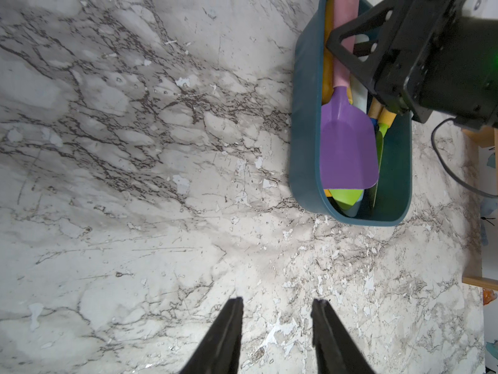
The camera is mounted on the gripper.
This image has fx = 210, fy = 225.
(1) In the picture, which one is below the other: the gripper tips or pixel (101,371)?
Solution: pixel (101,371)
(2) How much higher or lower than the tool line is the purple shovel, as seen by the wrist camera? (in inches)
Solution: up by 0.3 inches
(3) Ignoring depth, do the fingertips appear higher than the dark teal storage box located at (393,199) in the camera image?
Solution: no
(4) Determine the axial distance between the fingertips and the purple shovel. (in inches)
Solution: about 5.6 inches
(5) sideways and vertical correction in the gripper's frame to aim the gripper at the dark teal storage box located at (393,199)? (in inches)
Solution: right by 6.1 inches; down by 1.9 inches
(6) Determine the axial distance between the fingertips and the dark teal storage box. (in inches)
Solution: about 7.1 inches
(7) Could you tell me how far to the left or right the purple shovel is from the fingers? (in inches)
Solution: right by 3.0 inches
